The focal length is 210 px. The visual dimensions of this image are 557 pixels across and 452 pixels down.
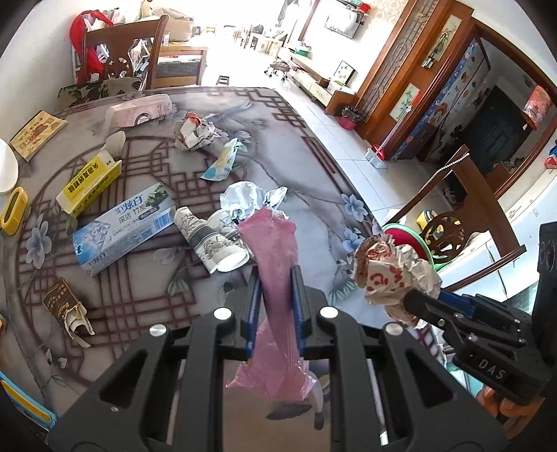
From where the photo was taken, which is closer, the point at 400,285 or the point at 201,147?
the point at 400,285

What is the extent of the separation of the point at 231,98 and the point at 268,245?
542mm

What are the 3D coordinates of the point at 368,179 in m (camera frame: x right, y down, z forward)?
(0.862, -0.371, 1.881)

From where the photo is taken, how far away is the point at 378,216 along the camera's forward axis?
1.625 metres

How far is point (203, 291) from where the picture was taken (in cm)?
23.6

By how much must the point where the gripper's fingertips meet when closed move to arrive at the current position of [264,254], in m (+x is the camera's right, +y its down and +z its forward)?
(-0.006, -0.016, -0.021)

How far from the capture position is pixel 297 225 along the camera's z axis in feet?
1.100

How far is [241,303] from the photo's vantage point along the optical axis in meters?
0.087

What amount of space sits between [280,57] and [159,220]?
3922mm

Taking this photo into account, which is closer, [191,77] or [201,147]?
[201,147]

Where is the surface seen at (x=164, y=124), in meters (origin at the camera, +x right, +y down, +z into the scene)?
(-0.240, -0.199, 0.379)

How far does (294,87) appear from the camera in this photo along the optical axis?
2.764 metres

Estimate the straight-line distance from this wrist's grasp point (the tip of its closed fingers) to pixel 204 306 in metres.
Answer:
0.145

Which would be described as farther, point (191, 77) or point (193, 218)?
point (191, 77)

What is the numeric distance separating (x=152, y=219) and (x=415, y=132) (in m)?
2.689

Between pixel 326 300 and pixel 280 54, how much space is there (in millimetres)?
4113

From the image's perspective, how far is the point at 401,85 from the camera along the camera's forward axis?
1.711 metres

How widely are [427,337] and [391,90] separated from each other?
8.030ft

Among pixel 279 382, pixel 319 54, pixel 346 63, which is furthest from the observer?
pixel 319 54

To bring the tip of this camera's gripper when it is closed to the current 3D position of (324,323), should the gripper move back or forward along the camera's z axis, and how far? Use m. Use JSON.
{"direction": "back", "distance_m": 0.058}

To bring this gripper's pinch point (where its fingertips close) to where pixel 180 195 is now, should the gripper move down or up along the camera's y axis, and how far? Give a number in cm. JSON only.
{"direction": "up", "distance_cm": 6.9}

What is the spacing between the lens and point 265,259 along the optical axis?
4.27 inches

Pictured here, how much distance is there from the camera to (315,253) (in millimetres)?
315

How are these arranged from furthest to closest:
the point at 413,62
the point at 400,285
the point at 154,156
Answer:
the point at 413,62 → the point at 154,156 → the point at 400,285

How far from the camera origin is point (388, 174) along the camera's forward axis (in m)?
2.087

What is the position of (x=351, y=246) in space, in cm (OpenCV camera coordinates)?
(12.5, 4.7, 34.4)

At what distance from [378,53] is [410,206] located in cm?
240.2
